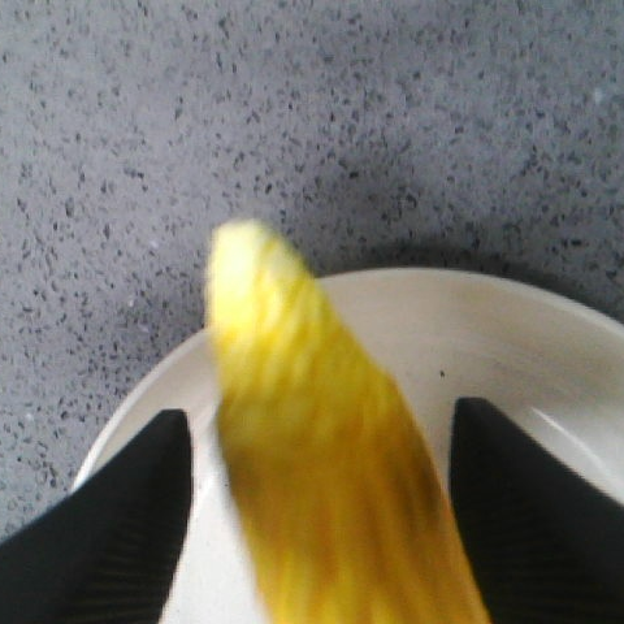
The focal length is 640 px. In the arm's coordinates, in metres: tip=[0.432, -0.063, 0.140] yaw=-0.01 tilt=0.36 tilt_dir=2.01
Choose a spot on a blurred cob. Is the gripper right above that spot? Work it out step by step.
Blurred cob: at (324, 455)
Spot straight below the gripper: (322, 442)
Offset right in the image ≈ 0.003 m
Offset up in the image ≈ 0.003 m
Image right, in the arm's axes = (cos(yaw), sin(yaw)) = (cos(-0.01), sin(-0.01)) = (1.000, -0.010)
Image up, in the arm's axes = (-sin(yaw), cos(yaw)) = (0.010, 1.000)
Move = offset right × image right + offset up × image up = 0.003 × (1.000, -0.010) + 0.003 × (0.010, 1.000) = (0.003, 0.003) m
Target = tip + move = (0.432, -0.063) + (0.003, 0.003) = (0.435, -0.060) m
Distance to move = √(0.003² + 0.003²) = 0.004 m
Lined up (within 0.02 m)? 0.004 < 0.02, so yes
